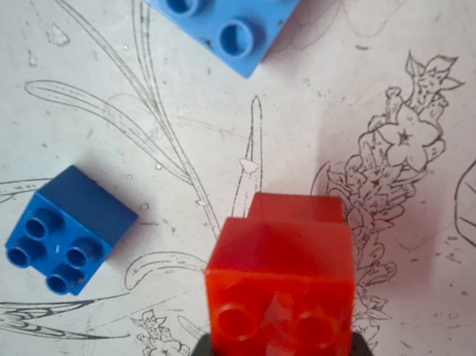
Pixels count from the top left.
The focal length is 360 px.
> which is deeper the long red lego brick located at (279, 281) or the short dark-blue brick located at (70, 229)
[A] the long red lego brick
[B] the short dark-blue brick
[B]
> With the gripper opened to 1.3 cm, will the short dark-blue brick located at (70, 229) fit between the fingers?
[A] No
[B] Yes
[A]
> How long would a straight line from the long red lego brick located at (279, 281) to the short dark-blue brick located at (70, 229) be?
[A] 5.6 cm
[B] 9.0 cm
[B]
